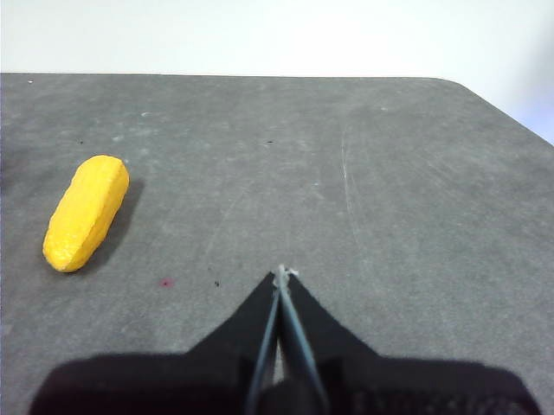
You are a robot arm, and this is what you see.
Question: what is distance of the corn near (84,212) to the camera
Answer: 29.8 centimetres.

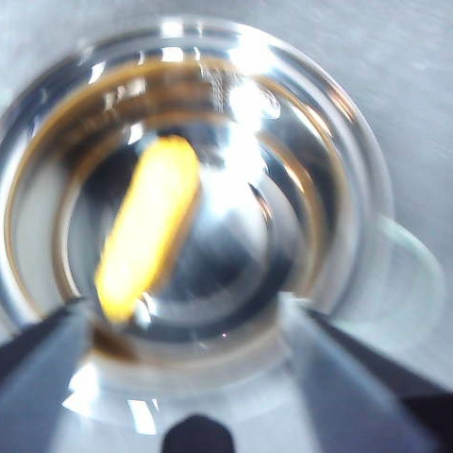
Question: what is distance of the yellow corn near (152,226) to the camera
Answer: 27.0 centimetres.

